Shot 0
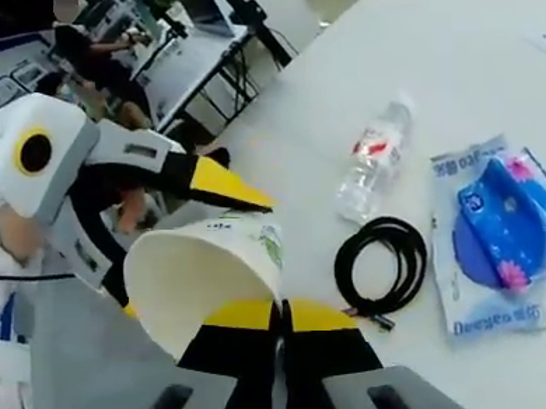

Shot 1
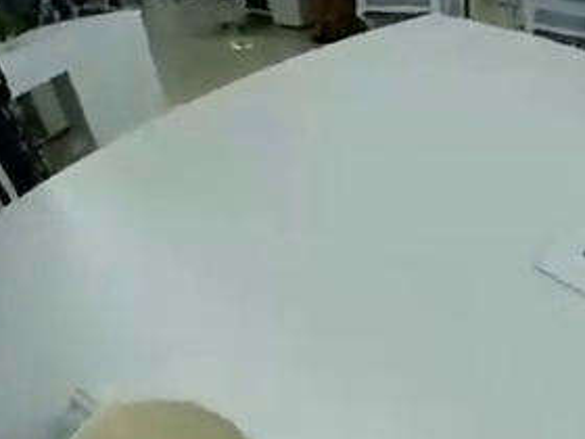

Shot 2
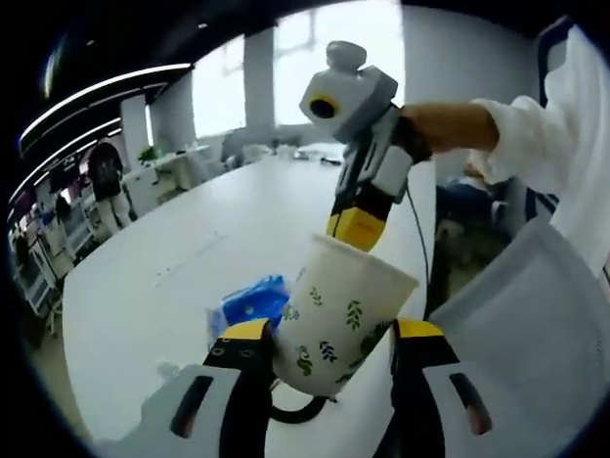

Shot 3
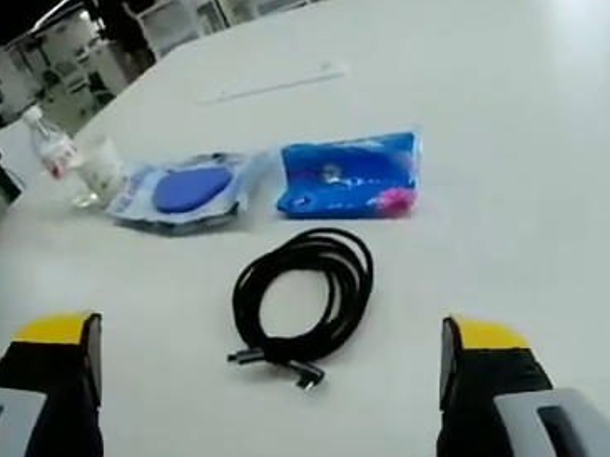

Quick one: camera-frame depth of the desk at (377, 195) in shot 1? Estimated at 33.5 cm.
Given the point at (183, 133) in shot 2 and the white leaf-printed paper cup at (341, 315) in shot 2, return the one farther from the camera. The point at (183, 133) in shot 2 is further away.
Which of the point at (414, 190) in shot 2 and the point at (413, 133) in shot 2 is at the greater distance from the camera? Probably the point at (414, 190) in shot 2.
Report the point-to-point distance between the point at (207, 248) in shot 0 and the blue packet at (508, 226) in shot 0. Estimated: 28.1 cm.
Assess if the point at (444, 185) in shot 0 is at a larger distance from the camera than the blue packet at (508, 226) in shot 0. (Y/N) Y
